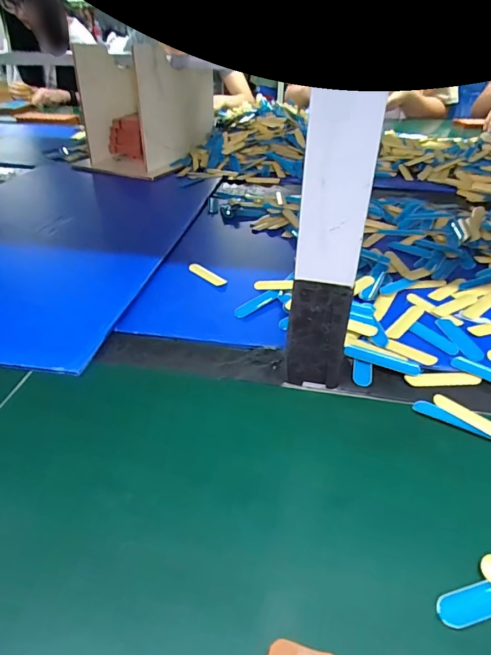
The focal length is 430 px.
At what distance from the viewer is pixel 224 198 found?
70.6 centimetres

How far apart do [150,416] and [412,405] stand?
20.0 centimetres

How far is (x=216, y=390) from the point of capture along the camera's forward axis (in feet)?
1.13

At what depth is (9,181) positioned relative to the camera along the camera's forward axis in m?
0.85

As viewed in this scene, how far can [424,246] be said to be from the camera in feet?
1.80

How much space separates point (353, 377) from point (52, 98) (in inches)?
74.32

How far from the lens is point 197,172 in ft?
2.73

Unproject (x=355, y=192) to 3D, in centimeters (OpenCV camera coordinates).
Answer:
(6.5, -8.0, 25.3)

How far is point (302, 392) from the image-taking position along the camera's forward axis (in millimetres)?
341

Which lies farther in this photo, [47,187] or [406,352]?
[47,187]

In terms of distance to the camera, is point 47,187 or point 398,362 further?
point 47,187

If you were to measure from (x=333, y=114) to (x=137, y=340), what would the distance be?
25.9cm

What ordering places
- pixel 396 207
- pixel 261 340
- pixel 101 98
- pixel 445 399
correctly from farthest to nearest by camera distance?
pixel 101 98 > pixel 396 207 > pixel 261 340 > pixel 445 399

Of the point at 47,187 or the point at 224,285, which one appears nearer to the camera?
the point at 224,285

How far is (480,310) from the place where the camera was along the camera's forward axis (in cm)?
43.3

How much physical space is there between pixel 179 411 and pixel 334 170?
20.6cm

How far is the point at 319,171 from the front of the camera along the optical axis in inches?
9.90

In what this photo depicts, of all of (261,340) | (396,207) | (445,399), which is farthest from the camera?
(396,207)

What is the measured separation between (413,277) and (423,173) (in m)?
0.43

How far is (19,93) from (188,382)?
1990mm

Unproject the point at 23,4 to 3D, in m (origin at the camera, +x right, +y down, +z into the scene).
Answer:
(-0.884, -1.285, 1.708)

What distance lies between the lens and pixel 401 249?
54.6 centimetres

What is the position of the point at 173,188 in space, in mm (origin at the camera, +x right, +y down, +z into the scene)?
(-132, -255, 791)
